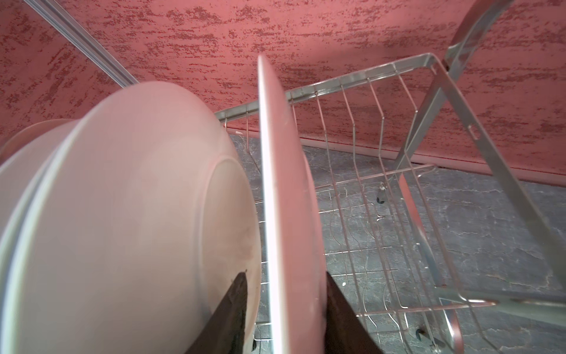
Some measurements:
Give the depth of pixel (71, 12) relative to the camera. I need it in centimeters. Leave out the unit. 44.9
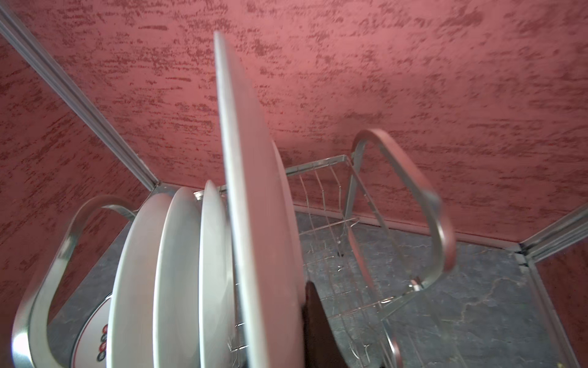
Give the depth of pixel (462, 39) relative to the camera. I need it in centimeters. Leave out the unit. 27.1
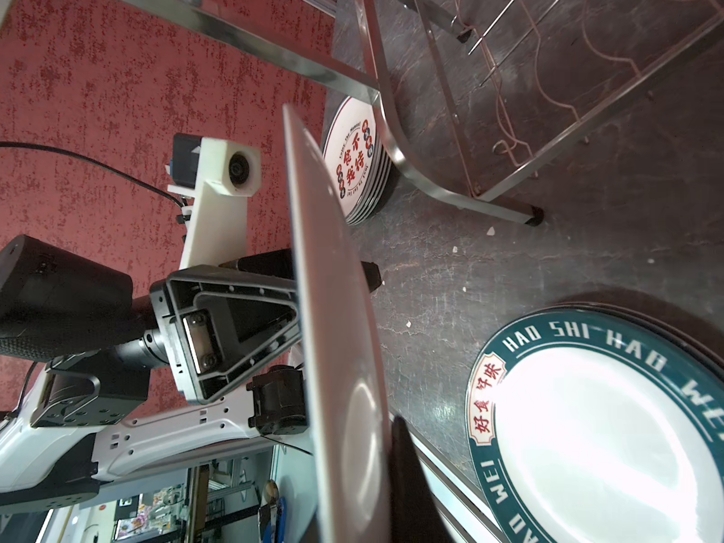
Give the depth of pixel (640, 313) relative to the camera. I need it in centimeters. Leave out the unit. 19.6
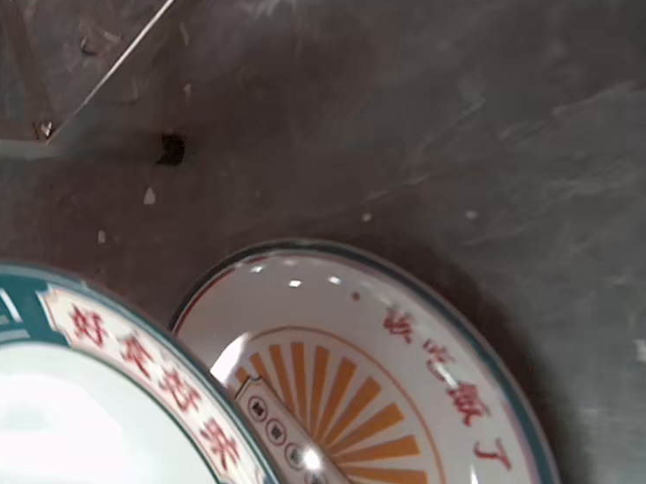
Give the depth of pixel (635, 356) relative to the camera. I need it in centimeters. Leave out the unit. 21.6
